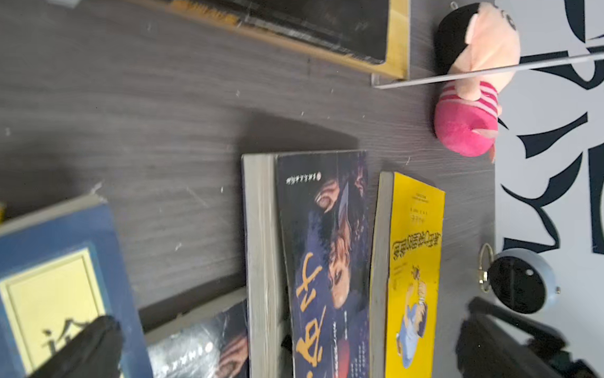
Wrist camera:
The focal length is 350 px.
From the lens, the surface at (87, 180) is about 177 mm away.
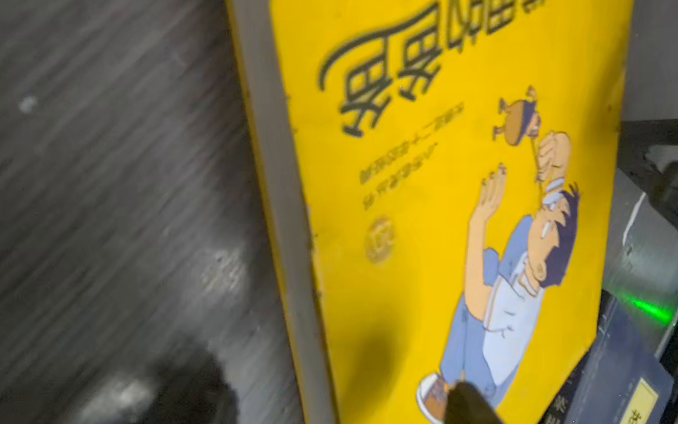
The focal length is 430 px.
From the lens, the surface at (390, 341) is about 108 mm away.
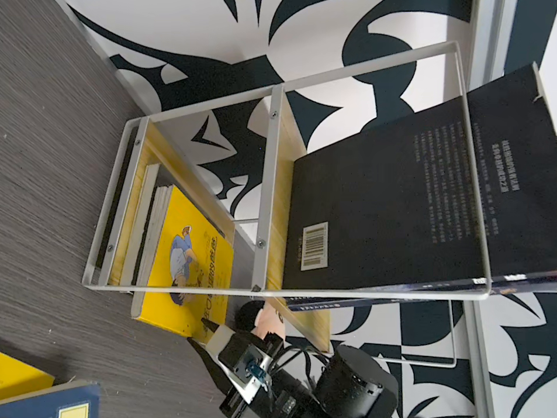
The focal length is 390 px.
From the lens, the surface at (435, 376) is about 963 mm away.
